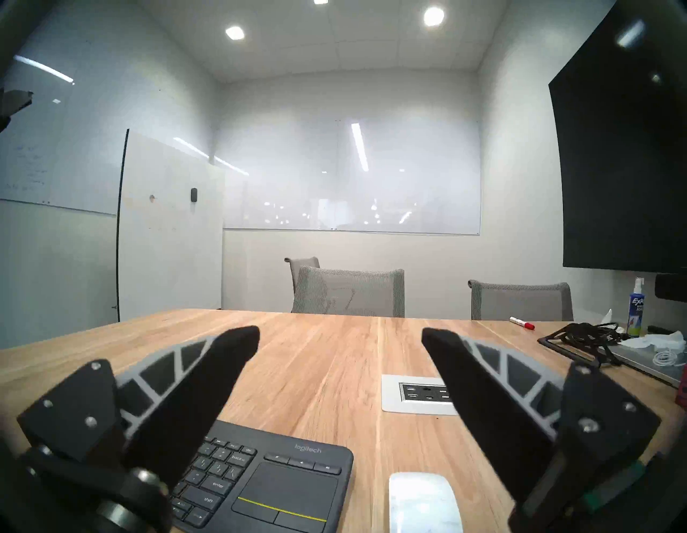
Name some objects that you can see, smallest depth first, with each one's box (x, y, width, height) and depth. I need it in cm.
1. black keyboard: [170, 421, 183, 112], 20.1 cm
2. gray mesh chair: [468, 280, 105, 41], 99.2 cm
3. gray mesh chair: [292, 266, 113, 52], 110.5 cm
4. gray mesh chair: [284, 256, 36, 37], 186.3 cm
5. white rolling whiteboard: [117, 132, 108, 188], 207.8 cm
6. white rolling whiteboard: [215, 70, 266, 164], 266.0 cm

